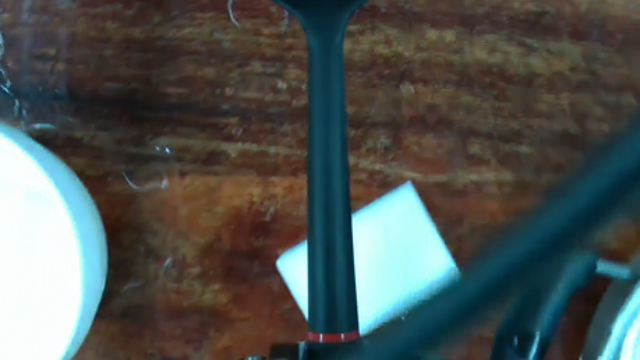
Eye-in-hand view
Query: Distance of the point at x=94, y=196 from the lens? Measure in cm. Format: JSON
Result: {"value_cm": 44.6}
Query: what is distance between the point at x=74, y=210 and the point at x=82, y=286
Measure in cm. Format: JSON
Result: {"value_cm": 4.4}
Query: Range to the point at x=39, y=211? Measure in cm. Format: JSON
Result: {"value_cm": 44.1}
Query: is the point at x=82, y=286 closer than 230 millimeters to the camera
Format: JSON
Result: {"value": false}
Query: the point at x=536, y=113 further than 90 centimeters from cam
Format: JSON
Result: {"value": false}
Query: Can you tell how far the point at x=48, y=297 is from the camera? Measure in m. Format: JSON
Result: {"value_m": 0.445}
